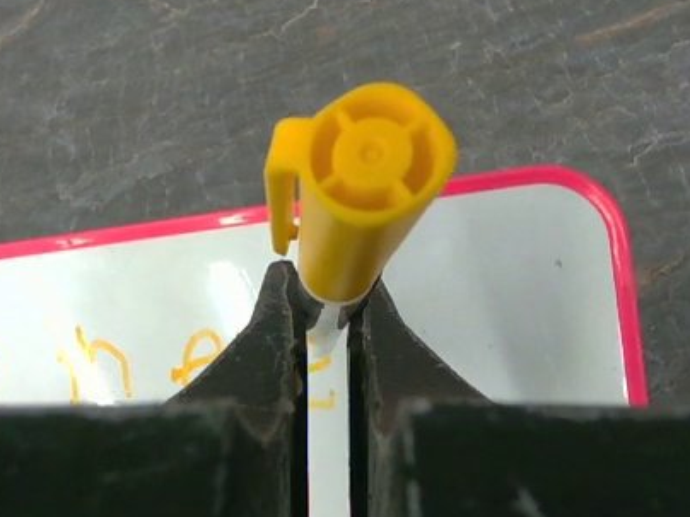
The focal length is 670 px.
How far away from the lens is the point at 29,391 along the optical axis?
0.260 metres

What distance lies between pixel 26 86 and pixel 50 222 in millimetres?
150

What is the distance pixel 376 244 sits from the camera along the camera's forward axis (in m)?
0.070

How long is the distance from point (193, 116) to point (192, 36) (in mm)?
80

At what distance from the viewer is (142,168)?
19.47 inches

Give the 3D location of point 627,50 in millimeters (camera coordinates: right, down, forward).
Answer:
(180, -133, 414)

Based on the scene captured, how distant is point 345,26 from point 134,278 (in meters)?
0.315

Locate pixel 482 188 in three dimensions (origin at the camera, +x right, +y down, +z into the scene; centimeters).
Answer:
(4.4, -2.3, 21.2)

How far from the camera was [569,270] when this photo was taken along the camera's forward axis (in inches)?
8.35

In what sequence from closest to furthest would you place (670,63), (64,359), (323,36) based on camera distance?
1. (64,359)
2. (670,63)
3. (323,36)

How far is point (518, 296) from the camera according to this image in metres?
0.217

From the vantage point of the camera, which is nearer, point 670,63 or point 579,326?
point 579,326

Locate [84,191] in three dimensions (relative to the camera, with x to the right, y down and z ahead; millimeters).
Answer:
(-198, -51, 503)

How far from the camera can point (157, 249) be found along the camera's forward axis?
0.237m

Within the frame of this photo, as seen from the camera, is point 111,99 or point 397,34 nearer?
point 397,34

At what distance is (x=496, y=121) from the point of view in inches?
16.68

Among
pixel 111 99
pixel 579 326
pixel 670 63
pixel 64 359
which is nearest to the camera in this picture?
pixel 579 326

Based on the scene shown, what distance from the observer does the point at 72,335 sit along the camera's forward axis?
0.251 meters

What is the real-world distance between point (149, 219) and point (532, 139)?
0.268m

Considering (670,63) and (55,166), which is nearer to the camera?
(670,63)

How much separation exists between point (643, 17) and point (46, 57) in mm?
482

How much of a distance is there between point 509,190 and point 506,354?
5.4cm

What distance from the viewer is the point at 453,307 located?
8.74 inches
